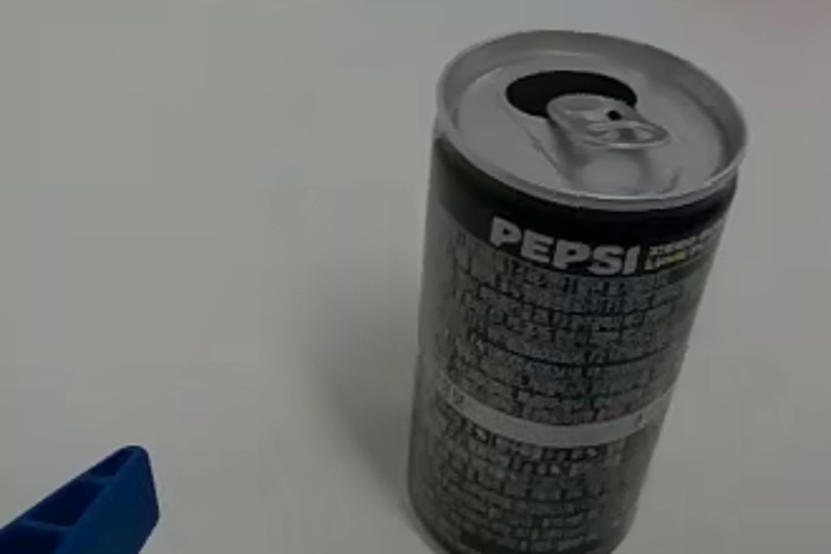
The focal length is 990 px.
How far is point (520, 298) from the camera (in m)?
0.160
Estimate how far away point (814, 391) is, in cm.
25.5
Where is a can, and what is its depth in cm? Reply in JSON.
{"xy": [575, 230], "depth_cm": 15.0}
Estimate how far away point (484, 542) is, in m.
0.199
